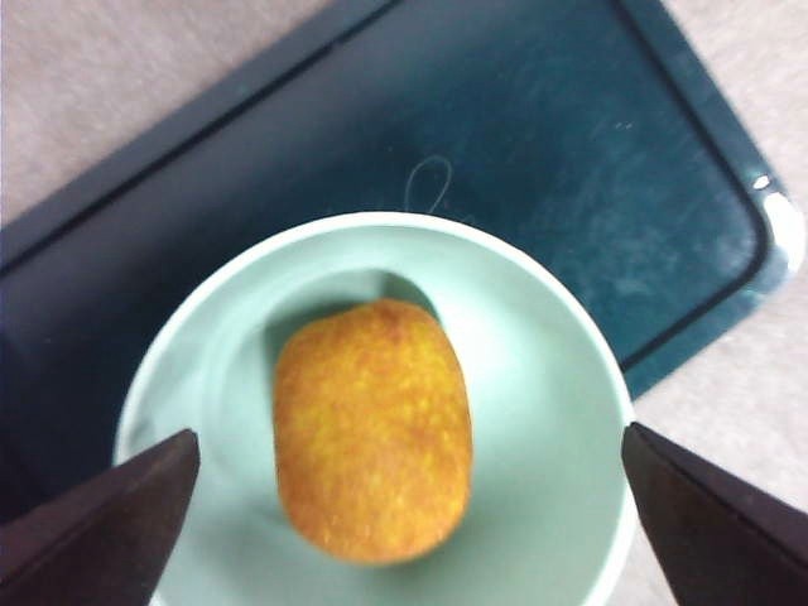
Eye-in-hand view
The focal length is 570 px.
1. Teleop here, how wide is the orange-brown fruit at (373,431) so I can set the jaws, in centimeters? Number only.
5.4
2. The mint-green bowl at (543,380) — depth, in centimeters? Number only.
16.9
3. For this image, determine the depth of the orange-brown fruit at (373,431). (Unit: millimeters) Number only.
143
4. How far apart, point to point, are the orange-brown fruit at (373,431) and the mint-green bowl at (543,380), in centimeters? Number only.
5.6
